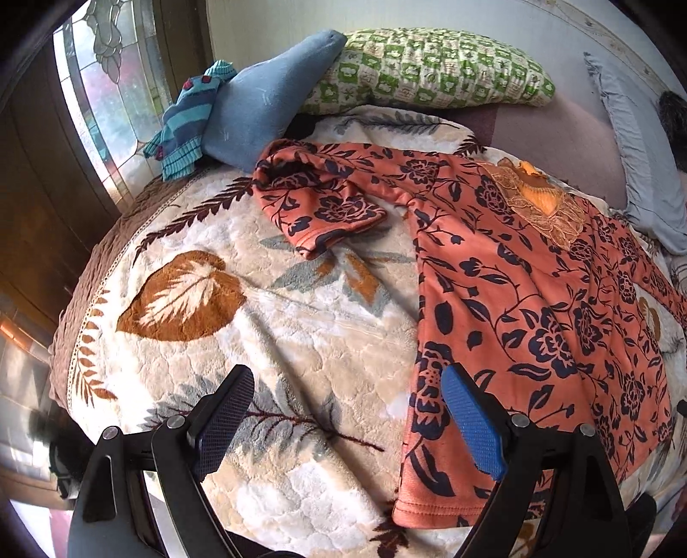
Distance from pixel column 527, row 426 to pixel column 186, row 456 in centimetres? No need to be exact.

10 cm

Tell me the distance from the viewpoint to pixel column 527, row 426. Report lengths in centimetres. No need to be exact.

6 cm

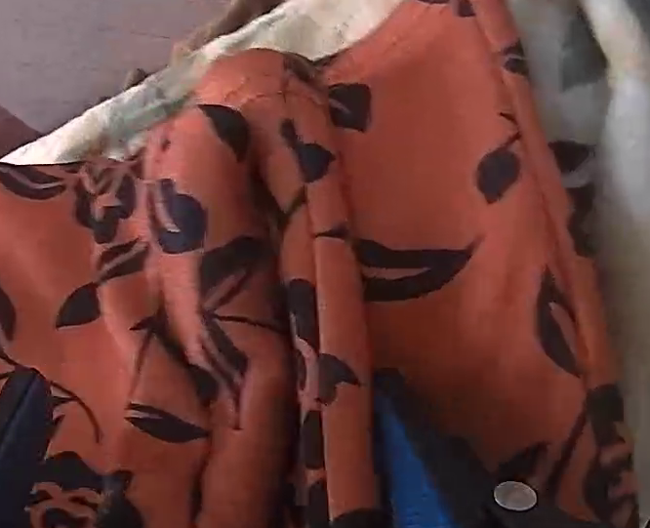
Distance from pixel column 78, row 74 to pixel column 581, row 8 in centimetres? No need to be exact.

30 cm

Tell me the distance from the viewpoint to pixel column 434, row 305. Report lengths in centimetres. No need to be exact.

13 cm

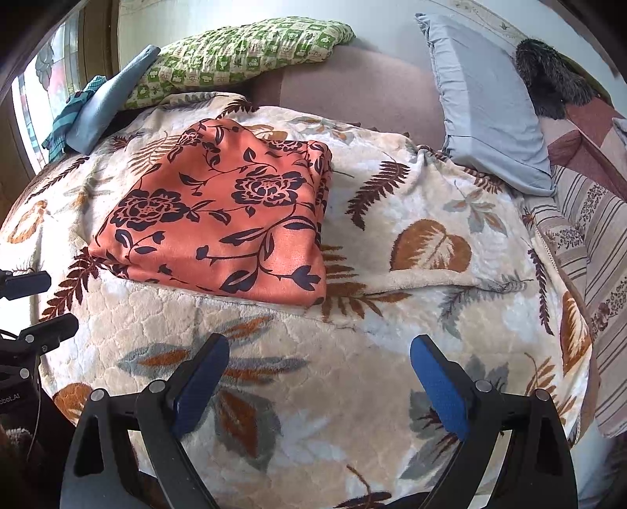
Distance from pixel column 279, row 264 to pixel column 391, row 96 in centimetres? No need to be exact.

55 cm

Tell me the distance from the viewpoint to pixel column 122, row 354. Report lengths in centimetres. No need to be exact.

17 cm

